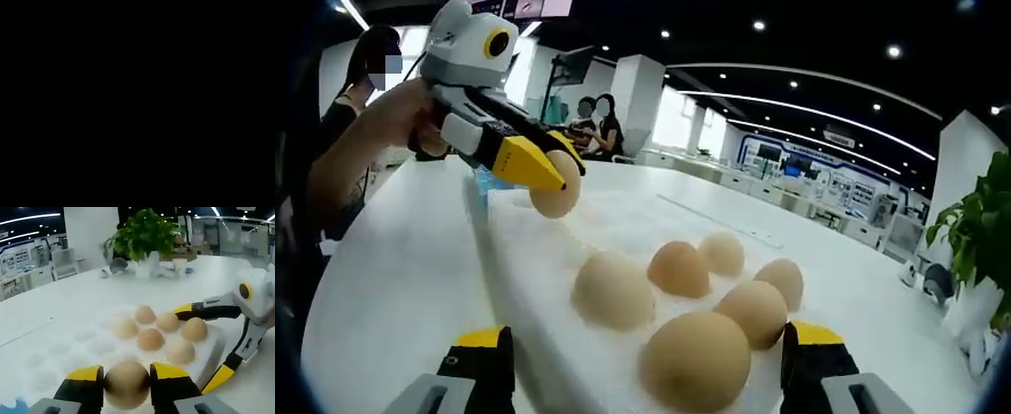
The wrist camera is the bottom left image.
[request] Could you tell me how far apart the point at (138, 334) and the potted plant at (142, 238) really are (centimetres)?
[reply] ~47.2 cm
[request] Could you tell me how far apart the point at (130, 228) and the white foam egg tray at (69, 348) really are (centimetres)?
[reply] ~60.1 cm
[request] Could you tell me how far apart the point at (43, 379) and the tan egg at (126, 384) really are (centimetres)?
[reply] ~13.7 cm
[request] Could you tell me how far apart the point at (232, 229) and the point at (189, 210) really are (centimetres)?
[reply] ~181.0 cm
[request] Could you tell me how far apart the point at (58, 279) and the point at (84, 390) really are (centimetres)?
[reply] ~269.0 cm
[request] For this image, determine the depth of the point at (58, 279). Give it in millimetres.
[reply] ~2298 mm
